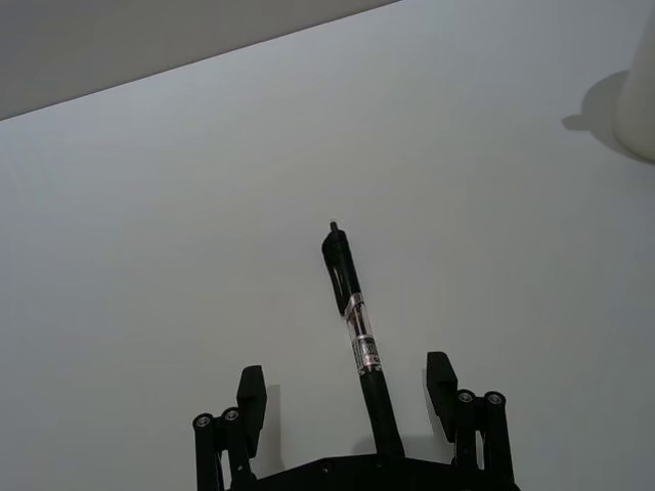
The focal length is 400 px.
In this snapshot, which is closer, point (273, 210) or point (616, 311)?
point (616, 311)

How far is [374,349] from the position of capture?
188 millimetres

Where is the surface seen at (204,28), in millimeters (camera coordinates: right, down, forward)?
(-108, -184, 347)

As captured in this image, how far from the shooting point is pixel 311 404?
0.611 ft

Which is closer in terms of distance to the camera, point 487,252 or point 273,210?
point 487,252

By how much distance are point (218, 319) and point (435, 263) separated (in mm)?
121

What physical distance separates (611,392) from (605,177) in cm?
12.2

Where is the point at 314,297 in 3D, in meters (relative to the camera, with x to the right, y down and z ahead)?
(-0.008, 0.031, 0.217)

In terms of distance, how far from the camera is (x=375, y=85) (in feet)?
1.01

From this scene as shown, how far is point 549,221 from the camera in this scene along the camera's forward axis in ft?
0.71

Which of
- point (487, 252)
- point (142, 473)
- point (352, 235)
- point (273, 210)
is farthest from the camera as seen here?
point (273, 210)

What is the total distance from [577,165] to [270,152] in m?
0.20

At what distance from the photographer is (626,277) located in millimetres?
193

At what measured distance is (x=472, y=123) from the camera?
0.27 metres

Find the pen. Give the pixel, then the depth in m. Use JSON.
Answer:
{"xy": [355, 312], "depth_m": 0.197}

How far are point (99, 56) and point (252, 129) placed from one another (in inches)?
6.47

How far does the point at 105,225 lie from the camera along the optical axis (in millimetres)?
274

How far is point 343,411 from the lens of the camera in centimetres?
18.2
